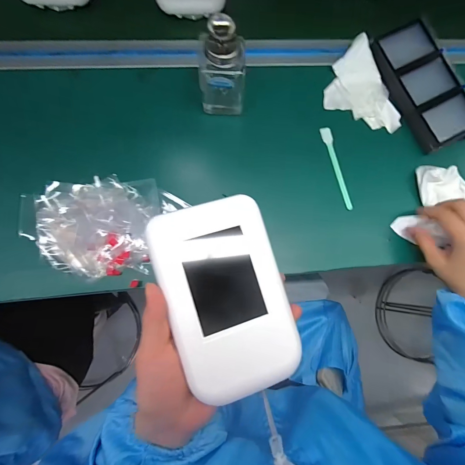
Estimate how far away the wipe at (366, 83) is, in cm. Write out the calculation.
Edge pixels: (353, 39), (392, 133)
True size: about 14.6 cm
Size in the image = sqrt((392 - 353)^2 + (133 - 39)^2) = 102 px
Focal length: about 290 px
Depth = focal length * true size / size in the image = 290 * 14.6 / 102 = 41.5 cm
